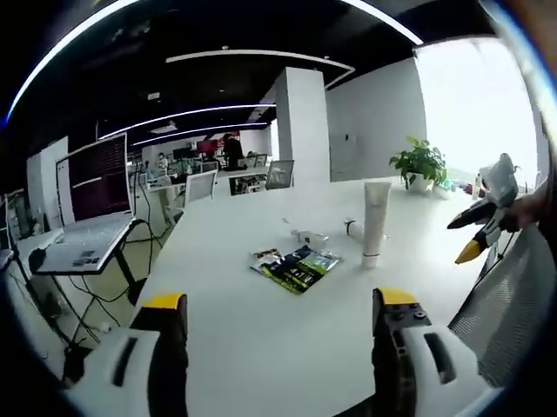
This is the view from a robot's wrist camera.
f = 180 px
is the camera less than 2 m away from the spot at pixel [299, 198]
Yes
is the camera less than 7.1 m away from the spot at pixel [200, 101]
Yes
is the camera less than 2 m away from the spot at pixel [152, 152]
No
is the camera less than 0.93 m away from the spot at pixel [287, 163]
No
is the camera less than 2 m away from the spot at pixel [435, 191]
Yes
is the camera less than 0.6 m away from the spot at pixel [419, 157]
No
